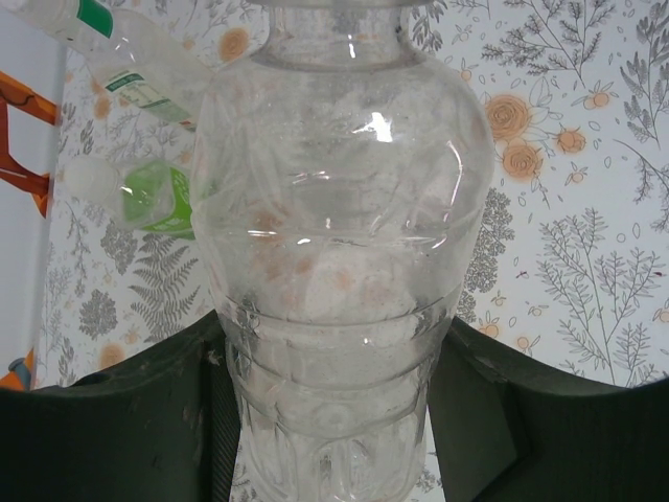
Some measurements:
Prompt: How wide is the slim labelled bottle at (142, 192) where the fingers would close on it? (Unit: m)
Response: approx. 0.057 m

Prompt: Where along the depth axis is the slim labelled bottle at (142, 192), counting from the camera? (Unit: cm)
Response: approx. 31.9 cm

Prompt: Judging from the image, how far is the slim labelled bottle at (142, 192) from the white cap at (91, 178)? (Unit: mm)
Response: approx. 37 mm

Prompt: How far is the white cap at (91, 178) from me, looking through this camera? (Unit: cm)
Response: approx. 29.2 cm

